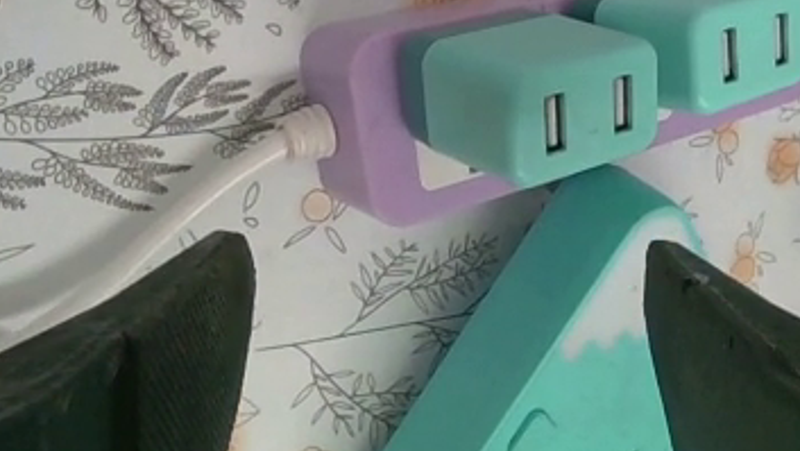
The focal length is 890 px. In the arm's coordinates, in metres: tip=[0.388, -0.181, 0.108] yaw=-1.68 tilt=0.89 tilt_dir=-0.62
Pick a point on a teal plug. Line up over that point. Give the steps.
Teal plug: at (533, 100)
Where the gripper would land: (258, 176)
Gap right in the picture: about 0.031 m
Gap up in the picture: about 0.023 m
Picture right, in the arm's axes = (cos(yaw), sin(yaw)) = (cos(-1.68), sin(-1.68)) = (-0.109, -0.994)
Picture up, in the arm's axes = (-sin(yaw), cos(yaw)) = (0.994, -0.109)
Move = gap right * picture right + gap up * picture up = 0.031 * (-0.109, -0.994) + 0.023 * (0.994, -0.109) = (0.019, -0.033) m
New position = tip + move = (0.388, -0.181) + (0.019, -0.033) = (0.407, -0.214) m
Distance to move = sqrt(0.019^2 + (-0.033)^2) = 0.038 m
Lined up to begin with (within 0.02 m)? 0.038 >= 0.02, so no
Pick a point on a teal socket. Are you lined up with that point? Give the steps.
Teal socket: at (730, 37)
Where the gripper would land: (258, 176)
Gap right in the picture: about 0.084 m
Gap up in the picture: about 0.035 m
Picture right, in the arm's axes = (cos(yaw), sin(yaw)) = (cos(-1.68), sin(-1.68)) = (-0.109, -0.994)
Picture up, in the arm's axes = (-sin(yaw), cos(yaw)) = (0.994, -0.109)
Move = gap right * picture right + gap up * picture up = 0.084 * (-0.109, -0.994) + 0.035 * (0.994, -0.109) = (0.026, -0.087) m
New position = tip + move = (0.388, -0.181) + (0.026, -0.087) = (0.414, -0.268) m
Distance to move = sqrt(0.026^2 + (-0.087)^2) = 0.091 m
Lined up (within 0.02 m)? 0.091 >= 0.02, so no
